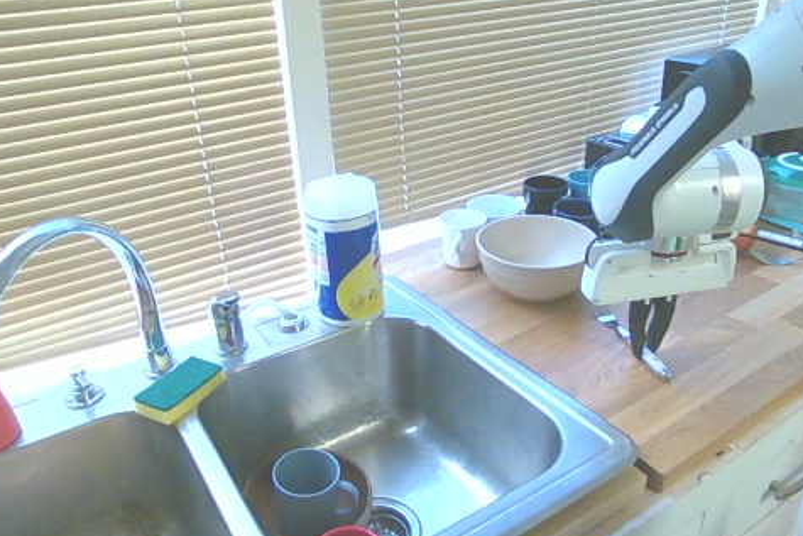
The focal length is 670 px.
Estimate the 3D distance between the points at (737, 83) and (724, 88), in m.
0.01
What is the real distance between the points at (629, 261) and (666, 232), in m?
0.14
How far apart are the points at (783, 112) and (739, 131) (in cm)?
3.6
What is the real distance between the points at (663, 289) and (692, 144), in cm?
32.7
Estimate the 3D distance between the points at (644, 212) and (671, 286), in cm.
23.2
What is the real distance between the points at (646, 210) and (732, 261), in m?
0.26
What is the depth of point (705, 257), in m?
0.85
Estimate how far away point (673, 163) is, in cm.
60.2
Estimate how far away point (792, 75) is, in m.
0.50
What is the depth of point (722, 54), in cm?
54.8
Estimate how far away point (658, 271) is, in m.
0.84
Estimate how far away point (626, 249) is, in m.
0.82
